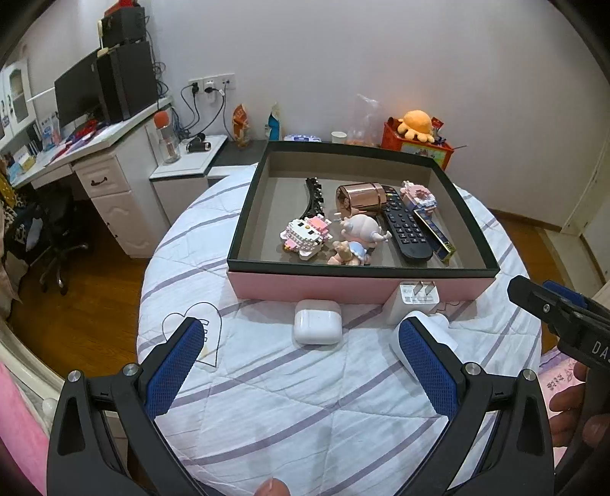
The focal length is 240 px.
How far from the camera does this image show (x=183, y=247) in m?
0.27

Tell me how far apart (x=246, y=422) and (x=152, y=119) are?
1.20m

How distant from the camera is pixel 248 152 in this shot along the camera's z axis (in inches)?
41.30

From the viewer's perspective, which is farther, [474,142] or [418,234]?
[474,142]

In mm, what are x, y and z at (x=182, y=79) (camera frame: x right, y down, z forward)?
(-602, -887, 862)

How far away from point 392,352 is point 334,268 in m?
0.10

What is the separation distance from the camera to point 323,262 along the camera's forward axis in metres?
0.26

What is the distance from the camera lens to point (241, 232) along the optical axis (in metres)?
0.23

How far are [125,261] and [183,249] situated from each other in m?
1.25

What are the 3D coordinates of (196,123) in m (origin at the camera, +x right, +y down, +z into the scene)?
(-0.559, -0.694, 1.060)

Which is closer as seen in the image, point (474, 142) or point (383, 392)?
point (383, 392)

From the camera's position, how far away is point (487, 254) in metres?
0.20

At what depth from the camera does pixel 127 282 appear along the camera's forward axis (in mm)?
1043

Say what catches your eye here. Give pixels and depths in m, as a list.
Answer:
- pink box [362, 284]: 0.199 m
- striped quilt [289, 388]: 0.173 m
- doll [360, 232]: 0.239 m
- rose-gold canister [360, 198]: 0.267 m
- remote control [406, 232]: 0.264 m

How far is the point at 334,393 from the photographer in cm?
17.1

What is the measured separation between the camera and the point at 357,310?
0.731 ft

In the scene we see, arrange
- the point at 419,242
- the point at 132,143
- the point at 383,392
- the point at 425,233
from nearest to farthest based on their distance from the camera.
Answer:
the point at 383,392 < the point at 419,242 < the point at 425,233 < the point at 132,143

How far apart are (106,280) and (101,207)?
48.5cm
